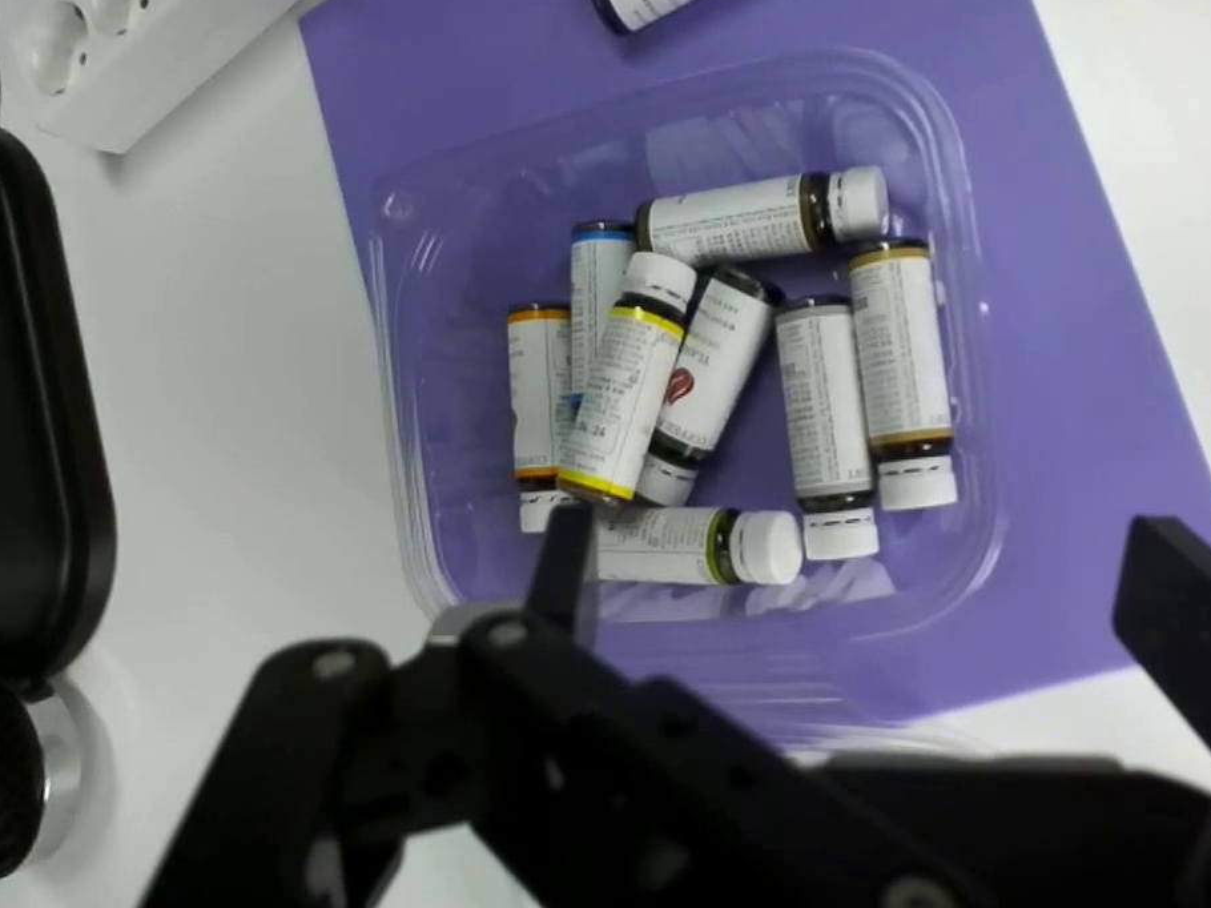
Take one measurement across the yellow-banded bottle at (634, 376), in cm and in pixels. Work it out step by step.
Real size ≈ 2.3 cm
Opposite edges: (595, 364), (666, 387)
Size in the image = √((666 - 595)² + (387 - 364)²) = 75 px
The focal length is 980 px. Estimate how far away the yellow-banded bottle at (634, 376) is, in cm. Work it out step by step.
Depth = focal length · real size / size in the image = 980 · 2.3 / 75 = 30.1 cm
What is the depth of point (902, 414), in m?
0.281
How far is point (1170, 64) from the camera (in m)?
0.277
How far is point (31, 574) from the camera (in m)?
0.434
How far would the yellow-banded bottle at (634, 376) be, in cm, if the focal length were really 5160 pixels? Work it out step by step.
Depth = focal length · real size / size in the image = 5160 · 2.3 / 75 = 158.2 cm
